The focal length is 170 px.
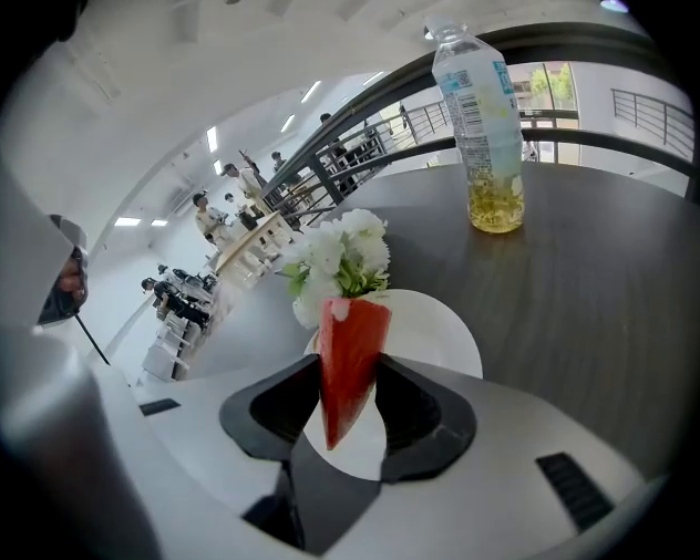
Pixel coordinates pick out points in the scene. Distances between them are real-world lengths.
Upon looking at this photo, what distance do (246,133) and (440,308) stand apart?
6270mm

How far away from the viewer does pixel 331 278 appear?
0.179 metres

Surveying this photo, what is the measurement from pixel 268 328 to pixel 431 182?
430mm

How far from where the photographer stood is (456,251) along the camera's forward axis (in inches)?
6.59

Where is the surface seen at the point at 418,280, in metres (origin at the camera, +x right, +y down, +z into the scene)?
(0.073, 0.001, 0.173)

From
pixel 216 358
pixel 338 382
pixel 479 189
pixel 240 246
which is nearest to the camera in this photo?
pixel 338 382

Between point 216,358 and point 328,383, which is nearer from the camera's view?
point 328,383

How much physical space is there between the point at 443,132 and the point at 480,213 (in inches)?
238.62

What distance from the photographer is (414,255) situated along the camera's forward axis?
19.9 centimetres

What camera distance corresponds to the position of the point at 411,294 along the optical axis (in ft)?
0.492

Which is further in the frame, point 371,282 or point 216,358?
point 216,358

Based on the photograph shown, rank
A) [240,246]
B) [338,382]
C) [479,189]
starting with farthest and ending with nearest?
1. [240,246]
2. [479,189]
3. [338,382]

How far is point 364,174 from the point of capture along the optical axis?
9.823 feet

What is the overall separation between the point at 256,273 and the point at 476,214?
133.05 inches

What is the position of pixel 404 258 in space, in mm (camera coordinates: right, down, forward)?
(69, -27, 204)

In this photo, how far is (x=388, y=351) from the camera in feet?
0.474

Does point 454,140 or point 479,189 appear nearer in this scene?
point 479,189

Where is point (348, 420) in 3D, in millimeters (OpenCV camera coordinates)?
(-1, 79, 78)

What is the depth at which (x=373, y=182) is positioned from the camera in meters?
0.493

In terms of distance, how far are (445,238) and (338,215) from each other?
1.036 ft

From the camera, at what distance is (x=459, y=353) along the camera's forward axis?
102 mm

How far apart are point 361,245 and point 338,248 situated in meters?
0.032

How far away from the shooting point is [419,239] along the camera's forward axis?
0.699 feet
